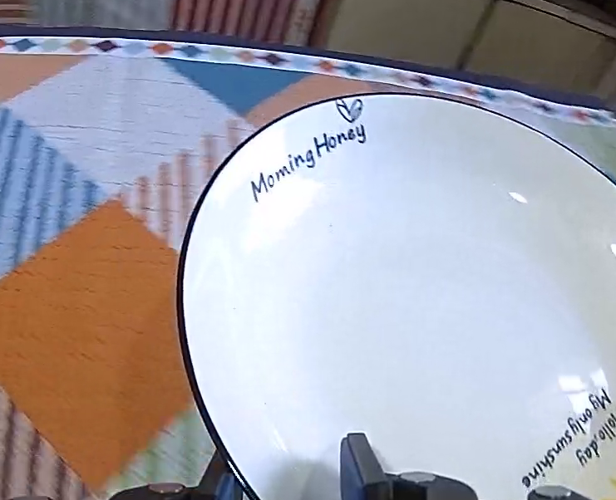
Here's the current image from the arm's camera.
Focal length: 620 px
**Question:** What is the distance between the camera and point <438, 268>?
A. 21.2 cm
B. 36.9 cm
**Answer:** A

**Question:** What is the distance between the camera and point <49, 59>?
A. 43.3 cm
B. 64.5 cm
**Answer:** A

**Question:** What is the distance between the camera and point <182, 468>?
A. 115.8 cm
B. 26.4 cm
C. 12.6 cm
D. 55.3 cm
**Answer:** B

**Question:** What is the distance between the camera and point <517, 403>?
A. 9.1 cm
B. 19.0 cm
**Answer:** B

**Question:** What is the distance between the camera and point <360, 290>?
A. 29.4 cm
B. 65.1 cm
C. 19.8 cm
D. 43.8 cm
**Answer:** C

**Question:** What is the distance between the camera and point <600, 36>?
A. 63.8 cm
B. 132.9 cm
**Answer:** B

